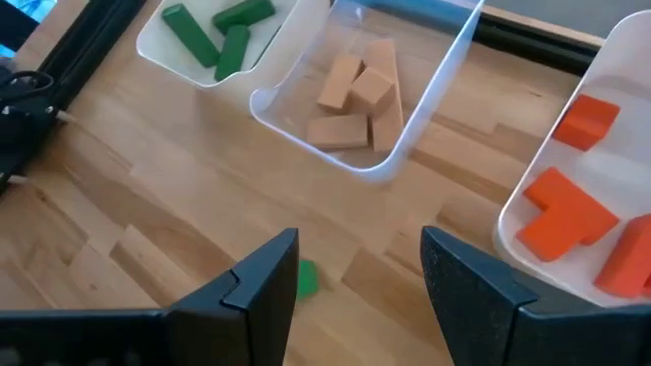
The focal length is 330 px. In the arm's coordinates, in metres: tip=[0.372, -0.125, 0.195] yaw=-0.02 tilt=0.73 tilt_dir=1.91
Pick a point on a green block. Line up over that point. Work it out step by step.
Green block: pixel (177, 18)
Spot straight below the gripper: (411, 271)
Offset right in the image ≈ -0.220 m
Offset up in the image ≈ 0.263 m
Image right, in the arm's axes = (cos(yaw), sin(yaw)) = (cos(-0.02), sin(-0.02)) = (1.000, -0.020)
Image up, in the arm's axes = (-sin(yaw), cos(yaw)) = (0.020, 1.000)
Move = offset right × image right + offset up × image up = -0.220 × (1.000, -0.020) + 0.263 × (0.020, 1.000) = (-0.215, 0.267) m
Target = tip + move = (0.372, -0.125) + (-0.215, 0.267) = (0.157, 0.142) m
Length of the move = √((-0.215)² + 0.267²) = 0.343 m
Already lined up (within 0.02 m)? 0.343 ≥ 0.02, so no
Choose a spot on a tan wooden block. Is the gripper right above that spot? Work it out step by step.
Tan wooden block: pixel (347, 69)
Spot straight below the gripper: (411, 271)
Offset right in the image ≈ -0.049 m
Offset up in the image ≈ 0.206 m
Image right, in the arm's axes = (cos(yaw), sin(yaw)) = (cos(-0.02), sin(-0.02)) = (1.000, -0.020)
Image up, in the arm's axes = (-sin(yaw), cos(yaw)) = (0.020, 1.000)
Move = offset right × image right + offset up × image up = -0.049 × (1.000, -0.020) + 0.206 × (0.020, 1.000) = (-0.045, 0.207) m
Target = tip + move = (0.372, -0.125) + (-0.045, 0.207) = (0.327, 0.082) m
Length of the move = √((-0.045)² + 0.207²) = 0.212 m
Lined up (within 0.02 m)? 0.212 ≥ 0.02, so no
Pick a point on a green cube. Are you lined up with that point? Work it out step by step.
Green cube: pixel (308, 280)
Spot straight below the gripper: (411, 271)
Offset right in the image ≈ -0.094 m
Offset up in the image ≈ -0.007 m
Image right, in the arm's axes = (cos(yaw), sin(yaw)) = (cos(-0.02), sin(-0.02)) = (1.000, -0.020)
Image up, in the arm's axes = (-sin(yaw), cos(yaw)) = (0.020, 1.000)
Move = offset right × image right + offset up × image up = -0.094 × (1.000, -0.020) + (-0.007) × (0.020, 1.000) = (-0.094, -0.005) m
Target = tip + move = (0.372, -0.125) + (-0.094, -0.005) = (0.278, -0.130) m
Length of the move = √((-0.094)² + (-0.005)²) = 0.094 m
Lined up (within 0.02 m)? 0.094 ≥ 0.02, so no
